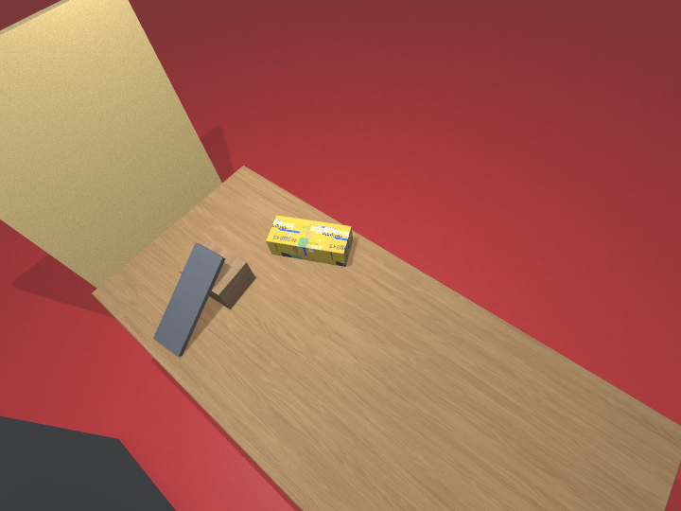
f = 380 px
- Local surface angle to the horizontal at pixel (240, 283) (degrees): 90 degrees
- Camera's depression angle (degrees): 58 degrees
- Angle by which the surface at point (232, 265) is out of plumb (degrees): 90 degrees
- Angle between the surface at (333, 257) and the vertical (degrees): 0 degrees
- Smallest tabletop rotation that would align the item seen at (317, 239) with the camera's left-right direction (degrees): 14 degrees
